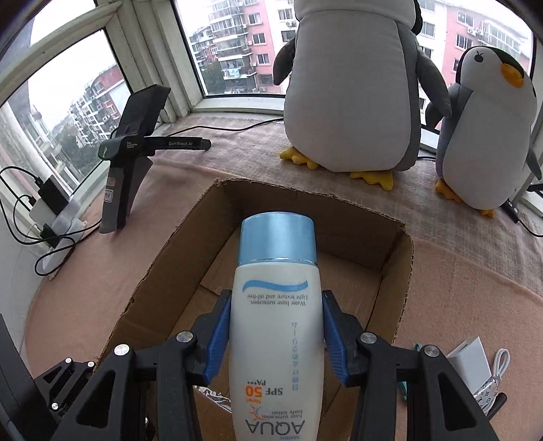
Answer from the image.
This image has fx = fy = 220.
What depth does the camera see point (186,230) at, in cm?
About 17.4 centimetres

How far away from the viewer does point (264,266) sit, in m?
About 0.102 metres

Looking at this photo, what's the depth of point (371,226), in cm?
About 15.0 centimetres

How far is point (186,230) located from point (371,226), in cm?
About 14.6 centimetres

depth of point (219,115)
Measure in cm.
About 43.1 centimetres

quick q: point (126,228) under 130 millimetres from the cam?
Nope

